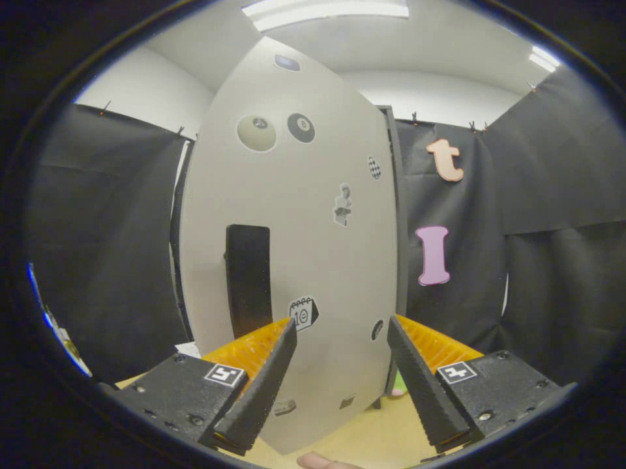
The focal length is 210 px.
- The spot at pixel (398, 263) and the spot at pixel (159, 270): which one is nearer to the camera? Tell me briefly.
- The spot at pixel (398, 263) is closest.
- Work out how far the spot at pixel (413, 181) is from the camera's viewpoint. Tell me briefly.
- 86.0 centimetres from the camera.
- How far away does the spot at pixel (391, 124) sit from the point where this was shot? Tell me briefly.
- The spot at pixel (391, 124) sits about 39.1 centimetres away.
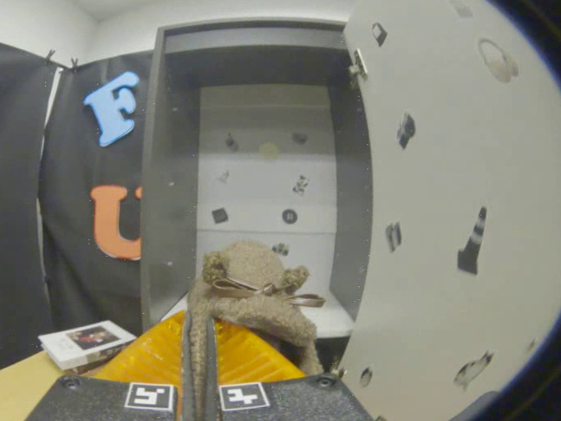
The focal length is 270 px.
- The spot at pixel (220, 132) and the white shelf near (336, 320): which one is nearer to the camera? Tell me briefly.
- The white shelf near (336, 320) is closest.
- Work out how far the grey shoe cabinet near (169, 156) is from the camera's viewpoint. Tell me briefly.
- 43.3 centimetres from the camera.
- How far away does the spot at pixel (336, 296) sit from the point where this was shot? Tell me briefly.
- The spot at pixel (336, 296) sits about 56.3 centimetres away.
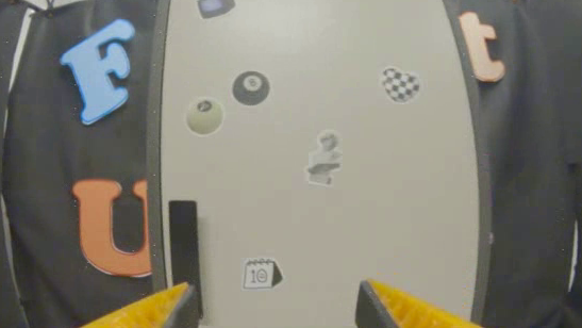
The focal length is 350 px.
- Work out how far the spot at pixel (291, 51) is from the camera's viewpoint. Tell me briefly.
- 36.3 centimetres from the camera.
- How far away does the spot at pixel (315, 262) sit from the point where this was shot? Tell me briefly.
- The spot at pixel (315, 262) sits about 34.2 centimetres away.
